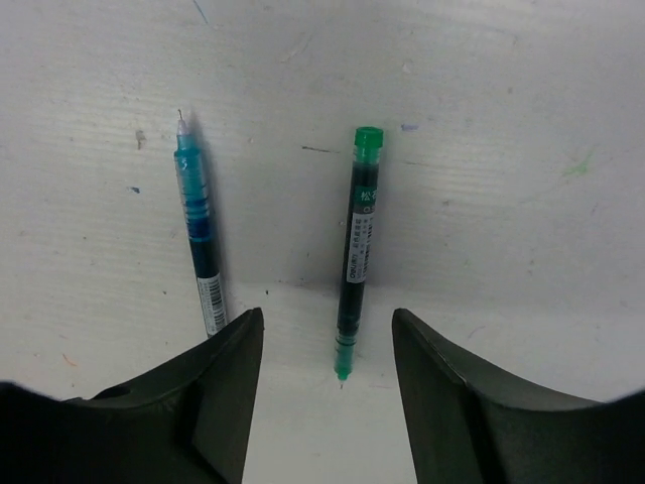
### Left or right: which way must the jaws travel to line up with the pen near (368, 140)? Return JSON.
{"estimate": "right"}

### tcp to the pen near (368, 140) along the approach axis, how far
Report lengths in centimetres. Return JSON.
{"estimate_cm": 2.8}

